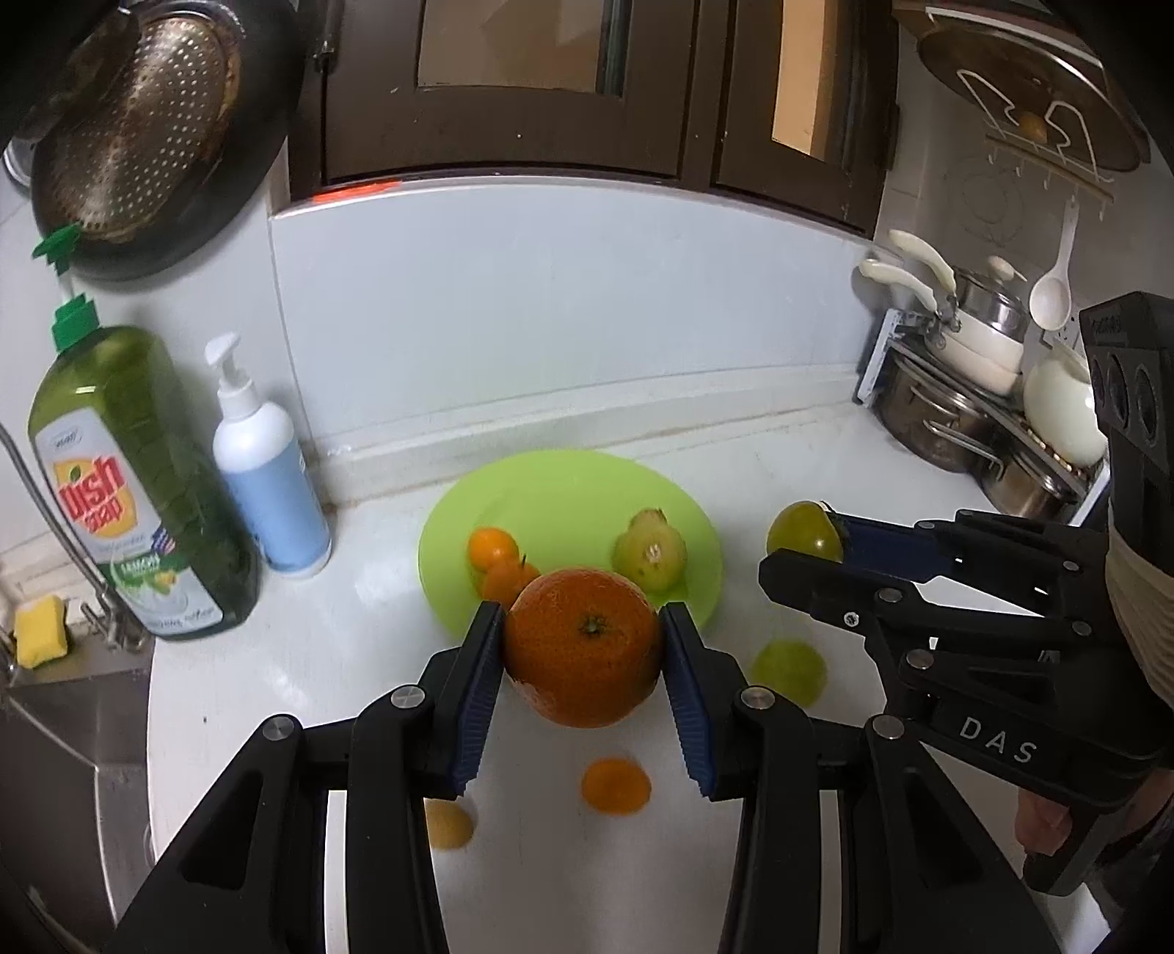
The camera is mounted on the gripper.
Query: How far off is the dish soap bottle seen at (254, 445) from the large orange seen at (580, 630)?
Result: Around 0.238 m.
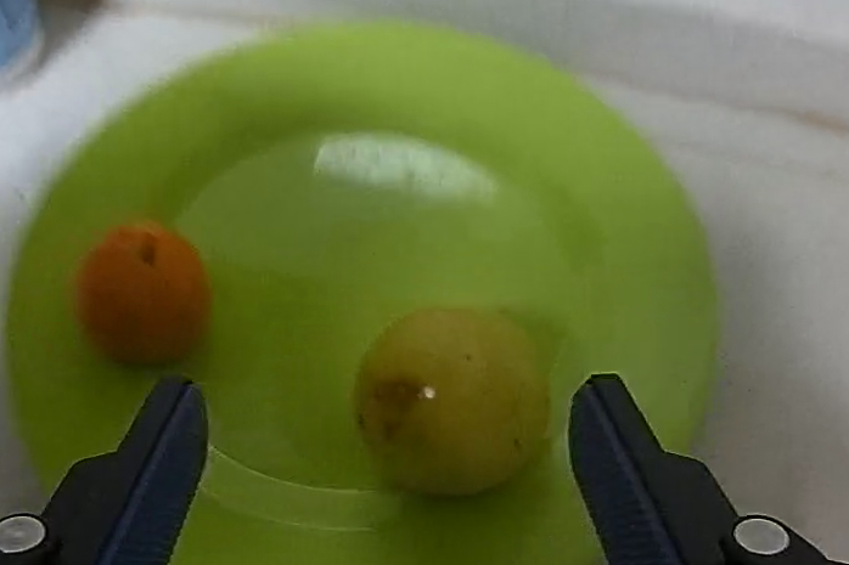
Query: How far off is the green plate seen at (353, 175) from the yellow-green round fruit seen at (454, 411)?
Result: Around 0.118 m.
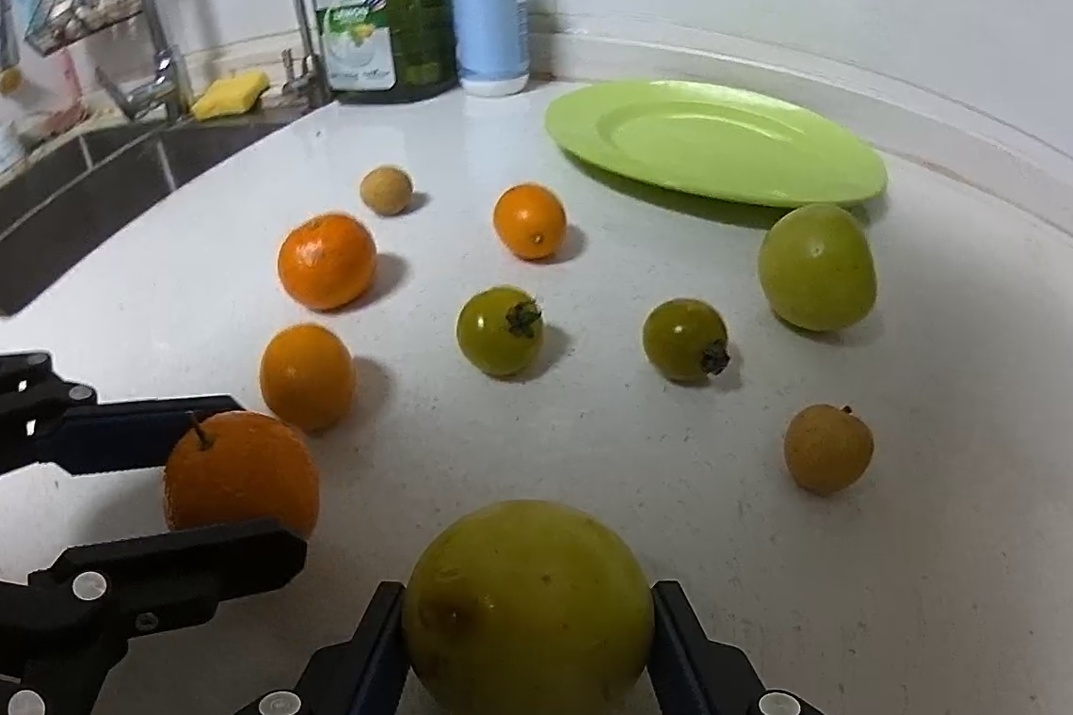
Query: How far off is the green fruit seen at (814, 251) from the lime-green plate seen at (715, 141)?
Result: Around 0.202 m.
